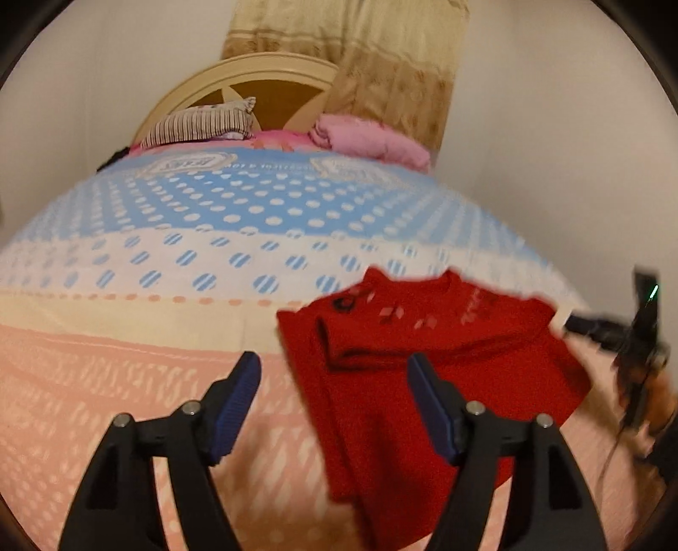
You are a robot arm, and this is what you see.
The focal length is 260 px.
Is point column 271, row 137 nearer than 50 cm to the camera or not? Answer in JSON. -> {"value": false}
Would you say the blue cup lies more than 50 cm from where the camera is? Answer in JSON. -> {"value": null}
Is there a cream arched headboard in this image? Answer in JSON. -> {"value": true}
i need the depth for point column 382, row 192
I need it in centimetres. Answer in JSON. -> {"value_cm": 68.0}
